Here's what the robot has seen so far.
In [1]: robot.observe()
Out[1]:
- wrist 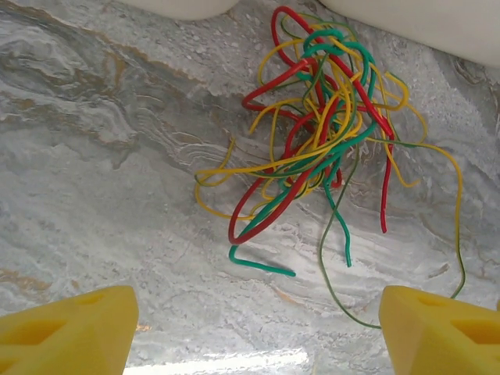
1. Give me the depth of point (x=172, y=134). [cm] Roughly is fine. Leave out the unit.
18
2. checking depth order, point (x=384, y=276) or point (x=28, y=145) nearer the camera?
point (x=28, y=145)
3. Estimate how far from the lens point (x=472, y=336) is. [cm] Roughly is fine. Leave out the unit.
7
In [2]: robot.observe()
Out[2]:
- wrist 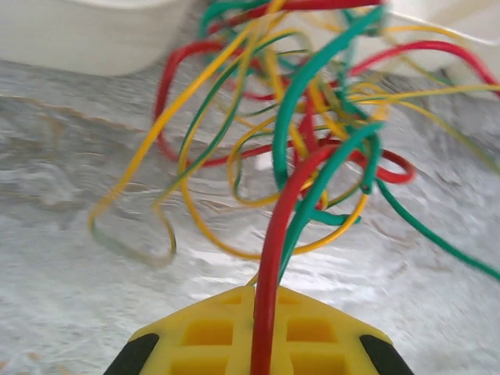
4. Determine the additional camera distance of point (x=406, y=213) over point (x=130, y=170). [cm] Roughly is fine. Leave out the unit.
9
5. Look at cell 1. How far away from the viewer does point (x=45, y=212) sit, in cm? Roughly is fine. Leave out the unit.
15
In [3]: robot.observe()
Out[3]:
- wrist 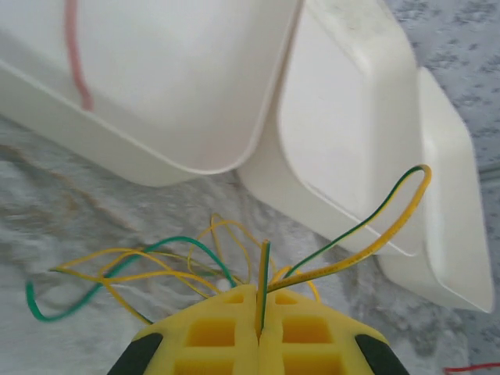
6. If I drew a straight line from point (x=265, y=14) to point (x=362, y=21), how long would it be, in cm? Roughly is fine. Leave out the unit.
23
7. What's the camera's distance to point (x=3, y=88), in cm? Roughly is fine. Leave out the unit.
14
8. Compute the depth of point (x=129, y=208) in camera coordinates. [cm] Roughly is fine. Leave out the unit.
22
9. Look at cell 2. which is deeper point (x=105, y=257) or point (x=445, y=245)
point (x=445, y=245)
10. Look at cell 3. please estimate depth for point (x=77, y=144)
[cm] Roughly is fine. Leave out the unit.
18
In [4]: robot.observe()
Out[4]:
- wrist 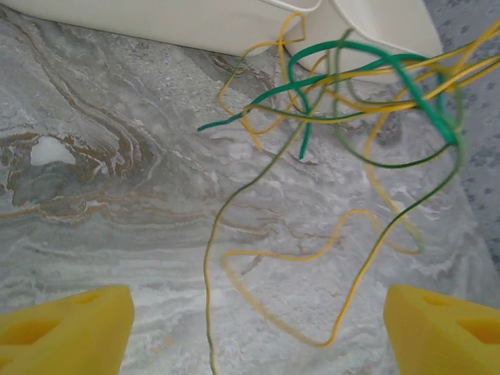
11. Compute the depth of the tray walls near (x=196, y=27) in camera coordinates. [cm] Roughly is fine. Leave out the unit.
22
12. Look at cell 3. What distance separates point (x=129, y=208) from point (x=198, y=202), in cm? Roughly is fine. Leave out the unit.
6
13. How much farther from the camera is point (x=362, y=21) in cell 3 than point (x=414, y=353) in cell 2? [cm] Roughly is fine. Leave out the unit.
22
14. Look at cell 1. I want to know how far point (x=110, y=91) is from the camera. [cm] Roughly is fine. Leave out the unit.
17
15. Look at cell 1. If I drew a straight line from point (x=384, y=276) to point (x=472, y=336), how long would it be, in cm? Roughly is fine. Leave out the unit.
16
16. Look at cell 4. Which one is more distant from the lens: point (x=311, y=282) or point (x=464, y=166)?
point (x=464, y=166)
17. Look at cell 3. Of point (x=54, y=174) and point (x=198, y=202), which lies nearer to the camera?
point (x=54, y=174)
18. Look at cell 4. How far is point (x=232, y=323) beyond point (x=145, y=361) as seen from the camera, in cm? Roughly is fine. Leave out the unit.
4
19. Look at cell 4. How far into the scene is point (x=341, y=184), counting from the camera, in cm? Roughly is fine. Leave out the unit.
32
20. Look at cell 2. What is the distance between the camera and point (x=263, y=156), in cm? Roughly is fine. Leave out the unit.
22
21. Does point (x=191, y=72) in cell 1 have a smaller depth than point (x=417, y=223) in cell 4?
Yes.
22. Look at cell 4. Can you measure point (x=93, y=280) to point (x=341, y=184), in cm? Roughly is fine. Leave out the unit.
24
